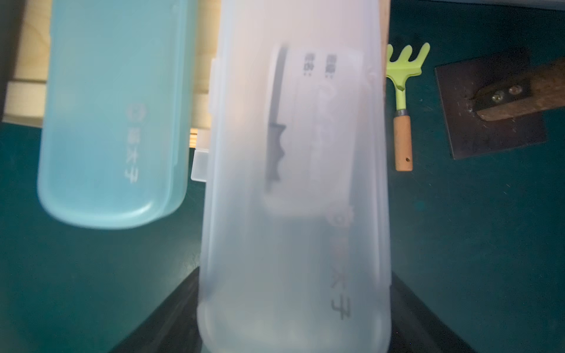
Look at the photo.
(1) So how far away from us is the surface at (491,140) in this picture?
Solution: 313 millimeters.
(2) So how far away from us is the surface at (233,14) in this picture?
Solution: 95 millimeters.
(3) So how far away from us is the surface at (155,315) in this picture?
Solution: 64 millimeters.
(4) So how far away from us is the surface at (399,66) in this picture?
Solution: 312 millimeters.
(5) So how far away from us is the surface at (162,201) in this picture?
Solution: 102 millimeters.
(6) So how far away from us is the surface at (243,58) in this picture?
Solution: 94 millimeters.
